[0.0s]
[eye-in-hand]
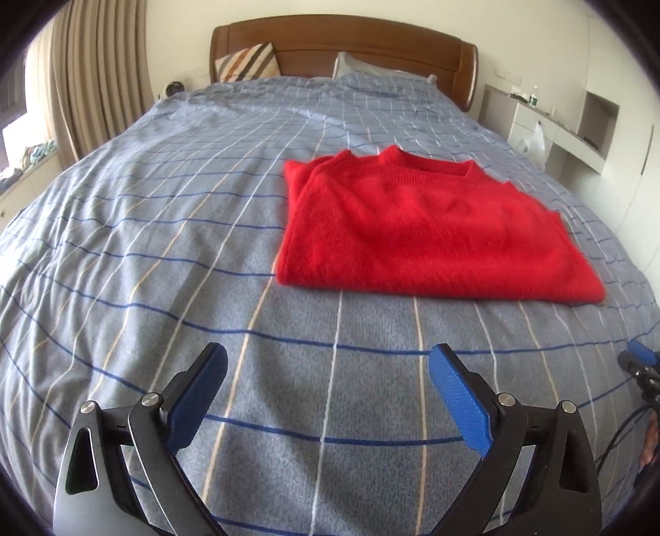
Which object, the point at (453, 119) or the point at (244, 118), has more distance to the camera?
the point at (453, 119)
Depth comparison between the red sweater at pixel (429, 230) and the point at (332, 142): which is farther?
the point at (332, 142)
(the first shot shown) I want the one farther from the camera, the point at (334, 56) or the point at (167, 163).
the point at (334, 56)
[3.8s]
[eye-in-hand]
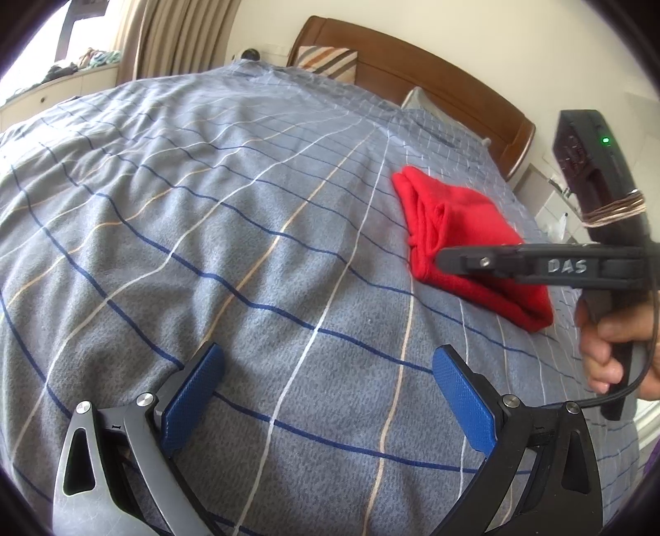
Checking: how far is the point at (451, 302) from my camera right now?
174 millimeters
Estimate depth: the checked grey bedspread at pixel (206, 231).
138 millimeters
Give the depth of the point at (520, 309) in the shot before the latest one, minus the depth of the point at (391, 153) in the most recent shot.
-294 millimeters
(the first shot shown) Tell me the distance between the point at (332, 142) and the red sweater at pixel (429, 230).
290 millimeters
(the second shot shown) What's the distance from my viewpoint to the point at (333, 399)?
96 millimeters
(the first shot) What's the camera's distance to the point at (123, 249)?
182 millimeters
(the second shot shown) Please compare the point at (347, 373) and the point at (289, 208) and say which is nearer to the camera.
the point at (347, 373)
